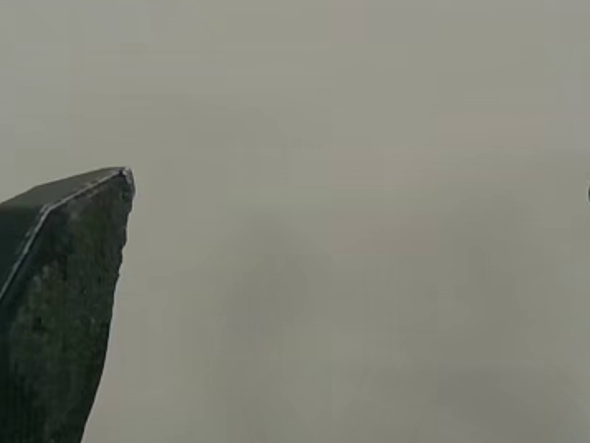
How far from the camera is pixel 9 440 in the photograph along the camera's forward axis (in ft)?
0.20

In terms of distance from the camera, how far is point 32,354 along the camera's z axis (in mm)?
65

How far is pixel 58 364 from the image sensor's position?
0.233 feet

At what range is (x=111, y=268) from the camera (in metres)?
0.09
